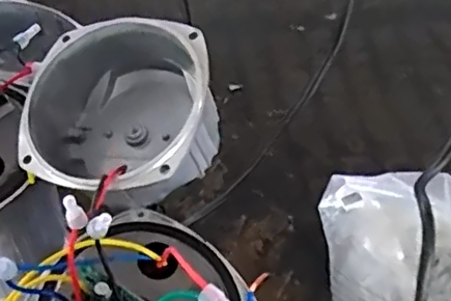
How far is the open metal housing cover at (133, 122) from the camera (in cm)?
44.1
